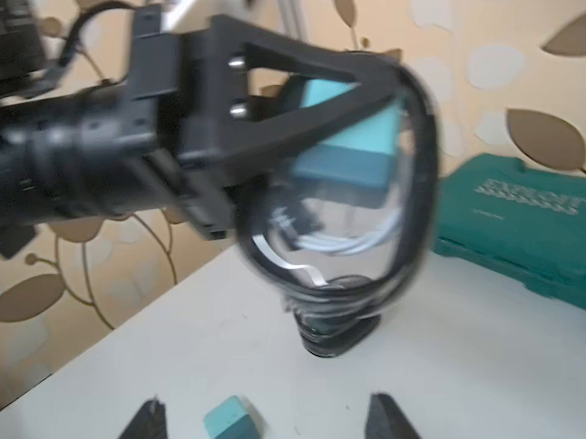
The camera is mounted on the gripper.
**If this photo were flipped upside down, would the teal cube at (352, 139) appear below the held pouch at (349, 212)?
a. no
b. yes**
b

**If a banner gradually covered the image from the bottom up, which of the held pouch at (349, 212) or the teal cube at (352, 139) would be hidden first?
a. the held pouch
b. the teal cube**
a

